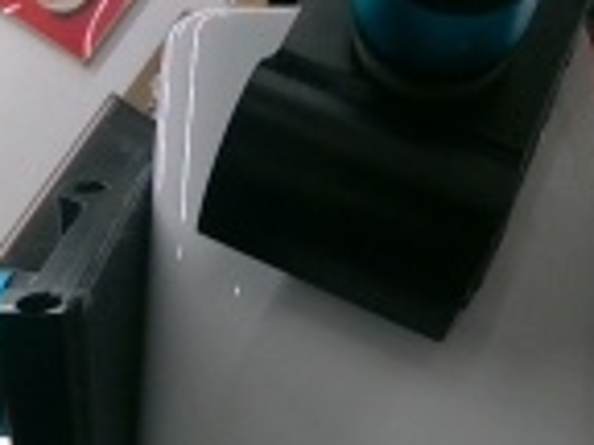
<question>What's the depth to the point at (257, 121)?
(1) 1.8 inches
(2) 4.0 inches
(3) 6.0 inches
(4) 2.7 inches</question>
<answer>2</answer>
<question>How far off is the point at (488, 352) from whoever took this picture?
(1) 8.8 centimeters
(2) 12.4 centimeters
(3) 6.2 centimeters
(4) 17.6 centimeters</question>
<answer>1</answer>
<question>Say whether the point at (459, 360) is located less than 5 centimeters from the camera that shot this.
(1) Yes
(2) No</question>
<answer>2</answer>
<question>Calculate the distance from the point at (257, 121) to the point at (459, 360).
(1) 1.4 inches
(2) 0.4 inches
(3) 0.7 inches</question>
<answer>1</answer>
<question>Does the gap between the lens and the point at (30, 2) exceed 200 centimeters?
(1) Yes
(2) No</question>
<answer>1</answer>
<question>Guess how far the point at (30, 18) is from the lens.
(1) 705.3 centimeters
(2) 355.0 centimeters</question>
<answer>2</answer>
